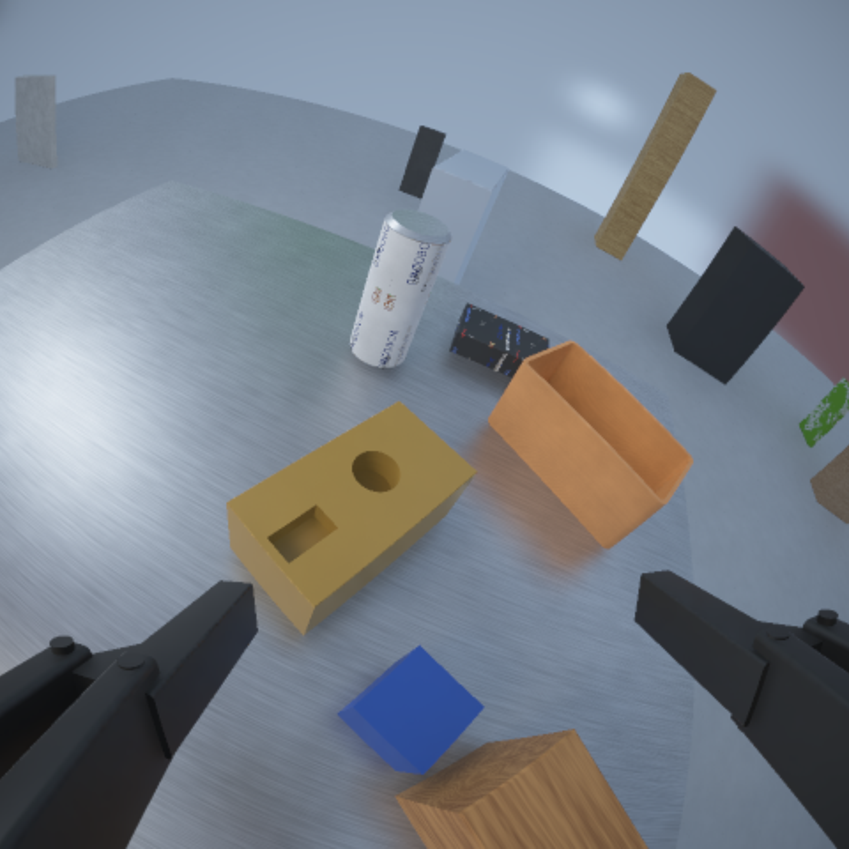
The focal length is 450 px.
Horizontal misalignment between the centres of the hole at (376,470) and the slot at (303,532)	2.3 in
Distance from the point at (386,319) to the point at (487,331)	5.2 in
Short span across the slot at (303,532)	0.7 in
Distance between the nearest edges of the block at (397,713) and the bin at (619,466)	7.5 in
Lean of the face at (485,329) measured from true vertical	90 deg
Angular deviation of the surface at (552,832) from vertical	90 deg
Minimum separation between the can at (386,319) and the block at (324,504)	3.5 in
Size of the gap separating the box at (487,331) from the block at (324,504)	6.1 in
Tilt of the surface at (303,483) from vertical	90 deg
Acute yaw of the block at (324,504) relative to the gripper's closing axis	47 deg
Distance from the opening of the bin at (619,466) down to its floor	2.7 in
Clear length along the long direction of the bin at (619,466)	5.9 in
